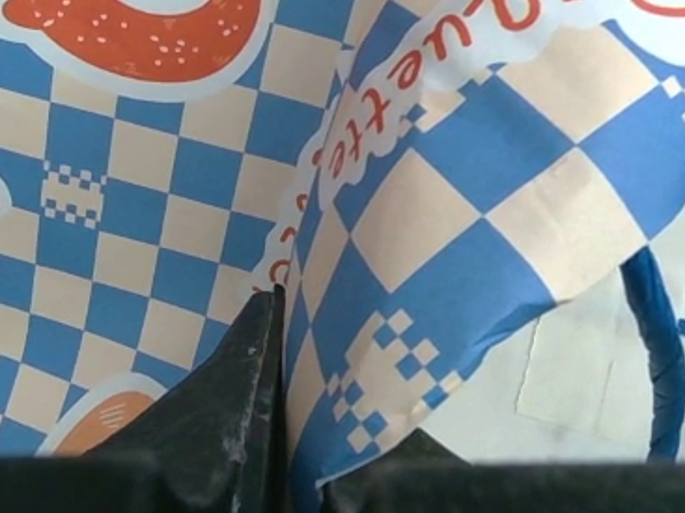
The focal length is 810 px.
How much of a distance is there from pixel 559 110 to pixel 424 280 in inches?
0.92

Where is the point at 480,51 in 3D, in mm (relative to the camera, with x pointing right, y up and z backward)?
(16, 23, -92)

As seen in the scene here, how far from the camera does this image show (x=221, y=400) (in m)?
0.09

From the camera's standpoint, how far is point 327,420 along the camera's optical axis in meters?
0.09

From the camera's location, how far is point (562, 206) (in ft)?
0.28

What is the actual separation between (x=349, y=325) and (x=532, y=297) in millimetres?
20

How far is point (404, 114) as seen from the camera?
0.09 meters

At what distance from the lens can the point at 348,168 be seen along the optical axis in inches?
3.97

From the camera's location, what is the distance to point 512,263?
0.280ft

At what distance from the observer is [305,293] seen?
0.339 feet

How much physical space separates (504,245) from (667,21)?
3.1cm

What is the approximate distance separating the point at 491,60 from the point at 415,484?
0.217 feet

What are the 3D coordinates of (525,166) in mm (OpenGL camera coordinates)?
(19, 10, -87)

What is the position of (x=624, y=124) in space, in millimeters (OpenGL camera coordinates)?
(30, 14, -87)

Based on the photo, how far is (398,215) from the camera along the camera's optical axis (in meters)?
0.09

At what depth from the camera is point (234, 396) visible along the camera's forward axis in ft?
0.31
